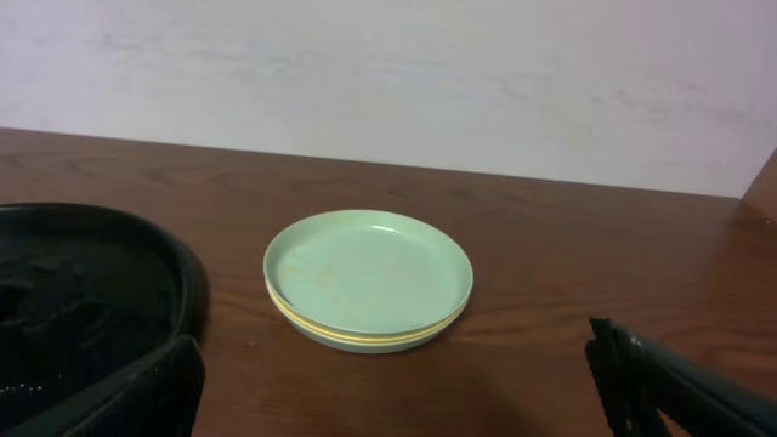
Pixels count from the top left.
(1) What is the current distance between the fingertips and the pale mint plate at 368,272?
Options: 555 mm | 141 mm | 279 mm
Solution: 279 mm
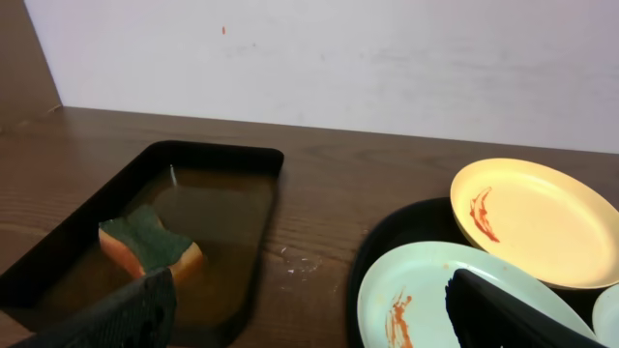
(2) What is the current distance between the fingertips and the sponge at 142,246?
Options: 523 mm | 361 mm | 250 mm
Solution: 250 mm
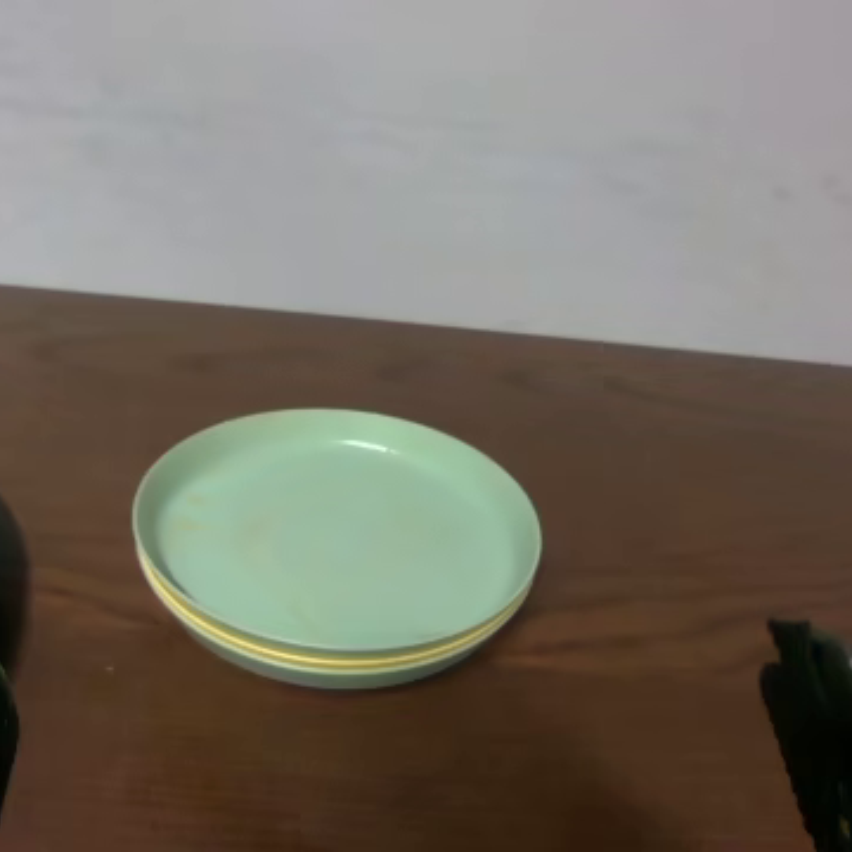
(3) What is the current distance between the fingertips and the pale mint plate at 337,533?
Options: 609 mm | 1337 mm | 278 mm
Solution: 278 mm
